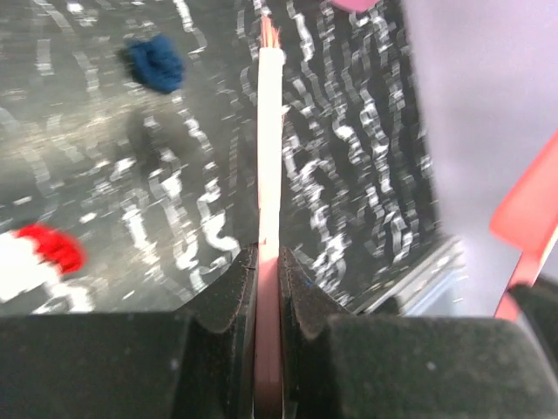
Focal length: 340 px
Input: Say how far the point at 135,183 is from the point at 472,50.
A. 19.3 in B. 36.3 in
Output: A.
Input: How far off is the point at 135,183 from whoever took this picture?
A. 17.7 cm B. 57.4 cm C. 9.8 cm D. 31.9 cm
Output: D.
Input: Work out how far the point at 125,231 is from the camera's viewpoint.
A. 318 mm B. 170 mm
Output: A.
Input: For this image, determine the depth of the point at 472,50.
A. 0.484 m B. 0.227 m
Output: A.
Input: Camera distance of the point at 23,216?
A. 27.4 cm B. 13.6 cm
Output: A.
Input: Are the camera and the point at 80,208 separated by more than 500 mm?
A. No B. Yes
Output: A.
